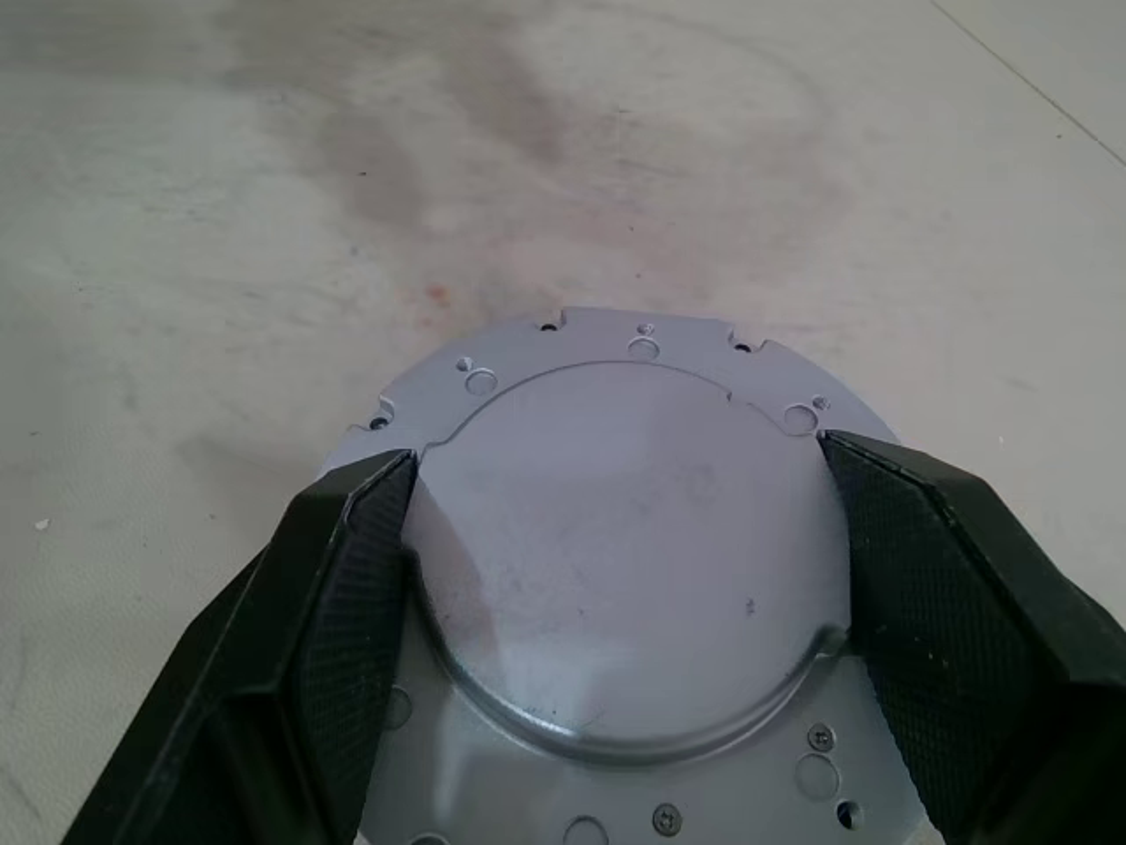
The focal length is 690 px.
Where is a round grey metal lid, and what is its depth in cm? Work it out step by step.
Pixel: (627, 536)
Edges: (416, 492), (846, 591)
Size in the image = √((846 − 416)² + (591 − 492)²) = 441 px
Actual size ≈ 5.9 cm
Depth = focal length × actual size ÷ size in the image = 690 × 5.9 ÷ 441 = 9.2 cm
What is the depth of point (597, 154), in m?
0.201
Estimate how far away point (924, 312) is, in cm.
17.6
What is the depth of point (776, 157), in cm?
20.8
